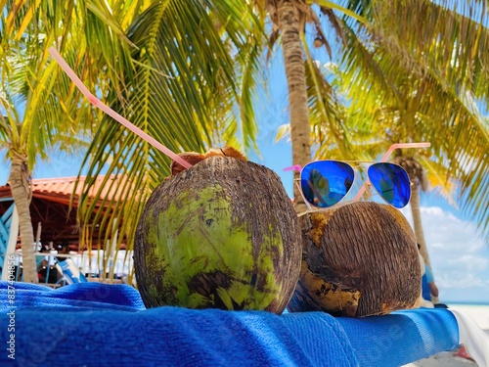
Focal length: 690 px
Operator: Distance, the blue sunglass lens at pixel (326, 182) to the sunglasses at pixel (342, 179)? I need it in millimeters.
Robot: 29 mm
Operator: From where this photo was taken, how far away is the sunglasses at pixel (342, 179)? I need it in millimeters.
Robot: 886 mm
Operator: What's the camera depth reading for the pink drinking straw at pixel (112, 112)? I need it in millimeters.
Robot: 686 mm
